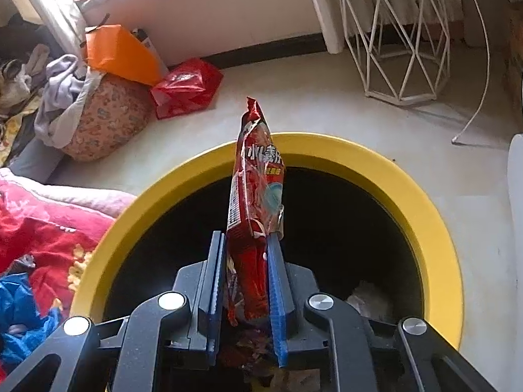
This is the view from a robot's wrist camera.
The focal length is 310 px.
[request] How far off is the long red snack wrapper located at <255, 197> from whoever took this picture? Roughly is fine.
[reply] Depth: 13 centimeters.
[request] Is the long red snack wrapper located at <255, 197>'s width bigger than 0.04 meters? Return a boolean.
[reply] false
